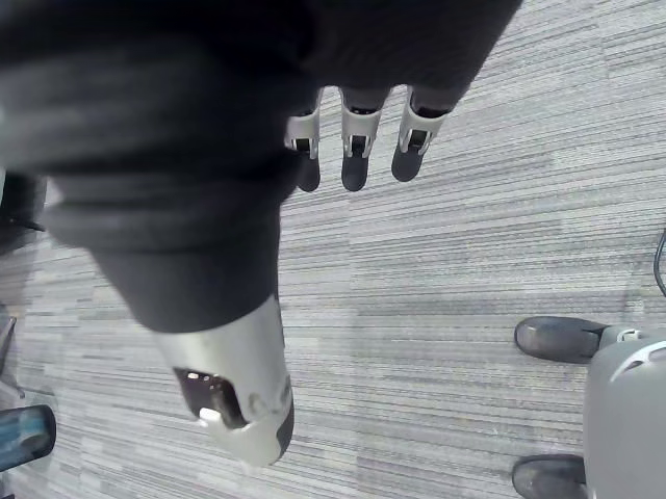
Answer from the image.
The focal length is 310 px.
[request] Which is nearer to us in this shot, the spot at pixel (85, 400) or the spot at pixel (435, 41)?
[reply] The spot at pixel (435, 41)
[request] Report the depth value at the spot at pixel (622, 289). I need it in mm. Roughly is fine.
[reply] 464mm
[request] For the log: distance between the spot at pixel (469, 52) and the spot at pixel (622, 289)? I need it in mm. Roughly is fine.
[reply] 578mm
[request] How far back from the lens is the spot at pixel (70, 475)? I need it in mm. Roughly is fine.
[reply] 980mm
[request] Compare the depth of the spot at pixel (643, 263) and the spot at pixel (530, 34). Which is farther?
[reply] The spot at pixel (530, 34)
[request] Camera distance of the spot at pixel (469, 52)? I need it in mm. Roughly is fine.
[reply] 69mm
